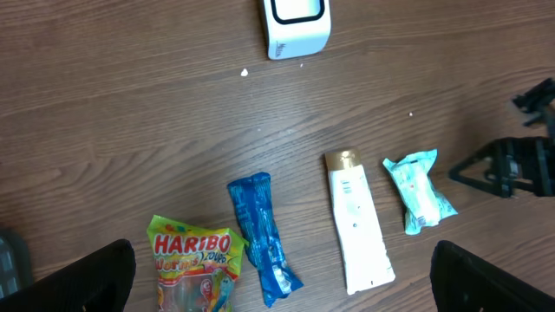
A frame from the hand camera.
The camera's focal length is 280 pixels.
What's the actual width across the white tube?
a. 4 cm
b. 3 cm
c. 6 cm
c
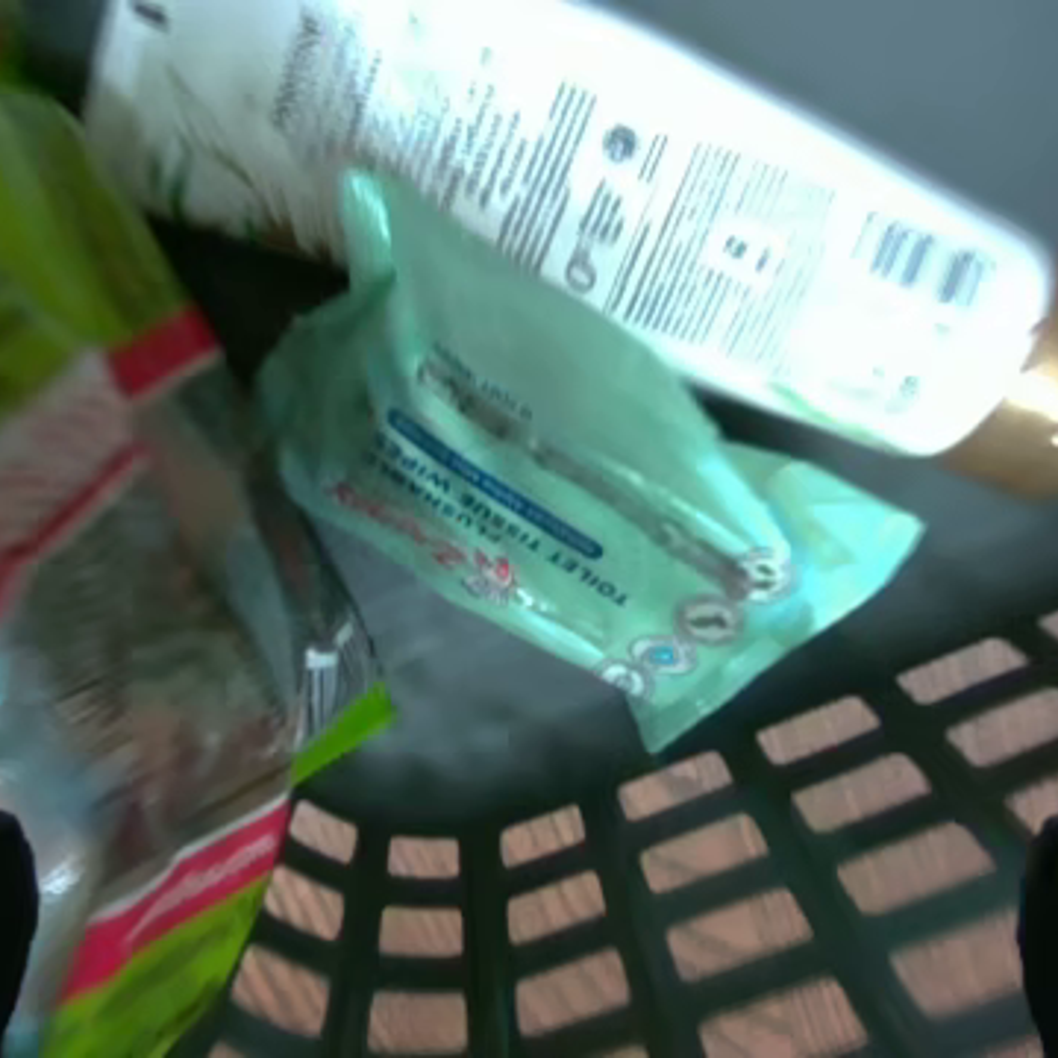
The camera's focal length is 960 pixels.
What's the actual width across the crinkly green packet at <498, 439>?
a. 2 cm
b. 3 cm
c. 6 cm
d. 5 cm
c
